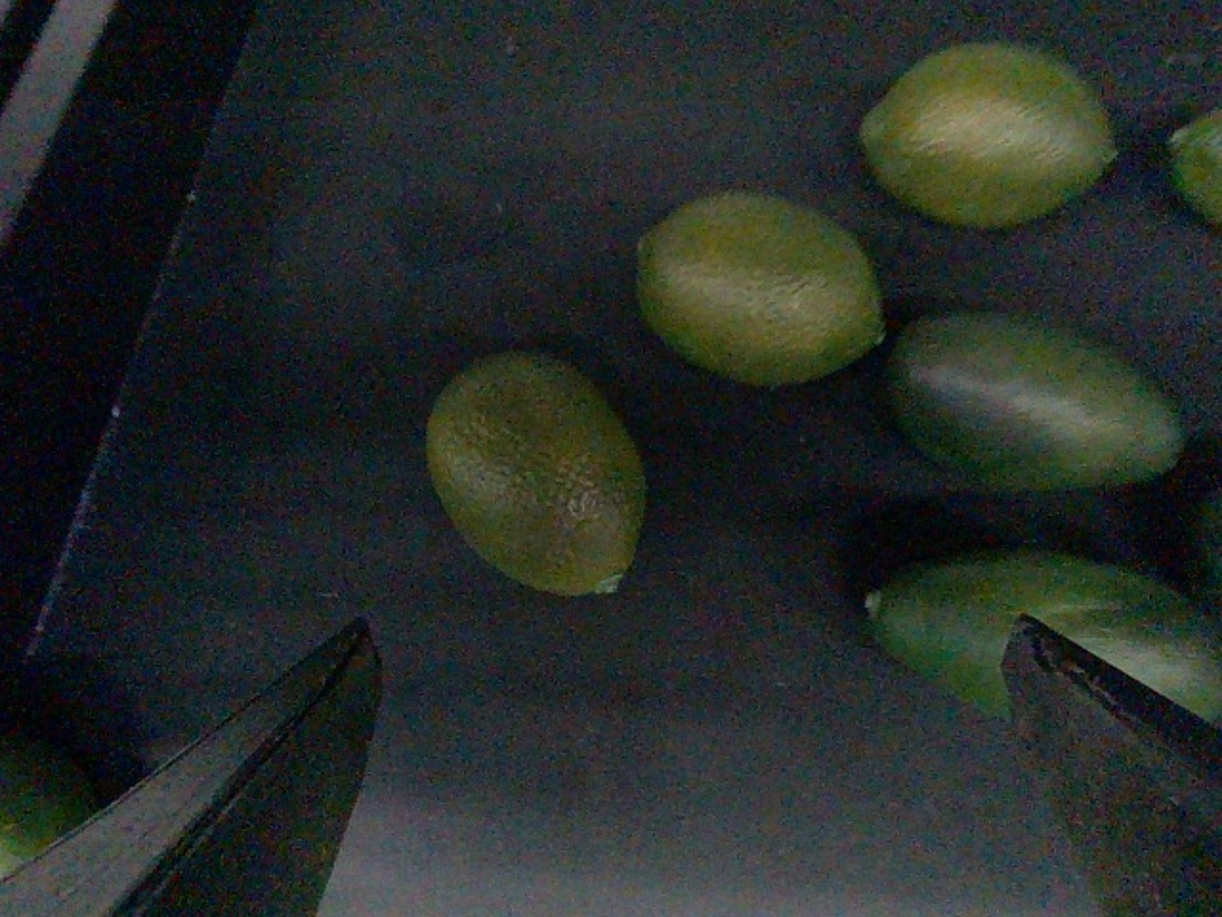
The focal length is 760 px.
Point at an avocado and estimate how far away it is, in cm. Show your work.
Pixel: (535, 472)
Opposite edges: (468, 369), (614, 589)
Size in the image = √((614 − 468)² + (589 − 369)²) = 264 px
Real size ≈ 8.6 cm
Distance from the camera = focal length × real size ÷ size in the image = 760 × 8.6 ÷ 264 = 24.8 cm
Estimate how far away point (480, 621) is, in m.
0.252
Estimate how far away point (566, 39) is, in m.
0.354
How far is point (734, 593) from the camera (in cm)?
24.7
